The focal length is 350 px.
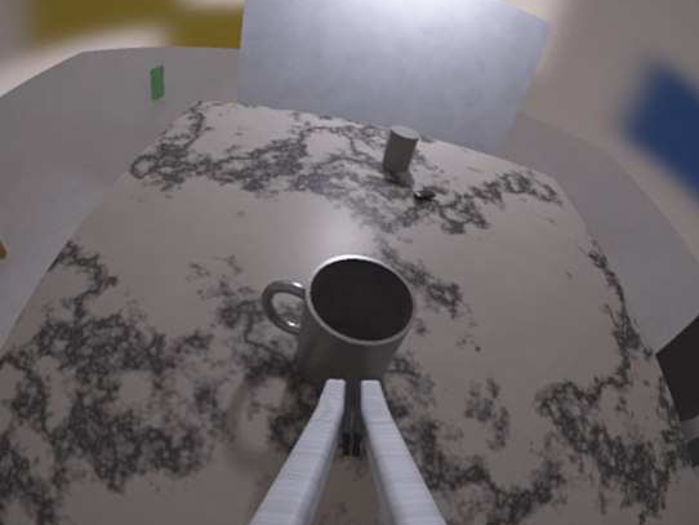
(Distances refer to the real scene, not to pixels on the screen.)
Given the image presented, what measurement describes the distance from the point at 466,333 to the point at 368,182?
284 mm

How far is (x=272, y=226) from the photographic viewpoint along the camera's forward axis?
1.404 ft

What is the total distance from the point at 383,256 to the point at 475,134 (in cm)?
83.8

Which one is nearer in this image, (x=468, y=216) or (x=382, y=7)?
(x=468, y=216)

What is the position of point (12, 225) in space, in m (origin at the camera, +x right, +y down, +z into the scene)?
(-1.874, -0.230, 1.329)

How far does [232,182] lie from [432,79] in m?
0.756

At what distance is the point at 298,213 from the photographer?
0.455 meters

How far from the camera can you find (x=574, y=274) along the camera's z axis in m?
0.496

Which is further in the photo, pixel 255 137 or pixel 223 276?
pixel 255 137

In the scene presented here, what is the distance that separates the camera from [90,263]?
329 mm

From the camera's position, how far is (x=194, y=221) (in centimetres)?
40.8

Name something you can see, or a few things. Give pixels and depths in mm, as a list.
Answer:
- cylinder (400, 148): 556 mm
- mug (351, 311): 332 mm
- plug (423, 195): 530 mm

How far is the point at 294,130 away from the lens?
0.628 m

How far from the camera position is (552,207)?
644 mm

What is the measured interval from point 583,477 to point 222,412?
1.174 ft

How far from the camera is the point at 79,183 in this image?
1657mm

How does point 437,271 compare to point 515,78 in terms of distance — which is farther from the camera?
point 515,78

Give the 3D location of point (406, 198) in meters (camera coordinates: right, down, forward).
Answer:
(0.088, -0.099, 0.533)
